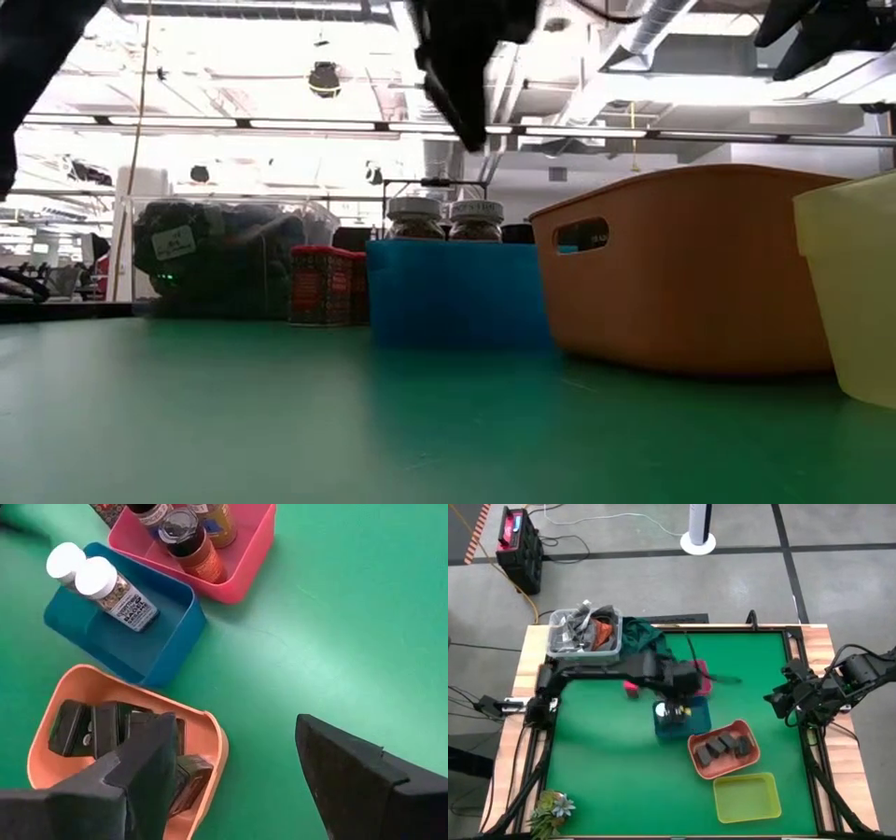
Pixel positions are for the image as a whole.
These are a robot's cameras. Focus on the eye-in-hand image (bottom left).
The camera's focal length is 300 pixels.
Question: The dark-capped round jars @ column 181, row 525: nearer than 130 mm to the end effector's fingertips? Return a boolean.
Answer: false

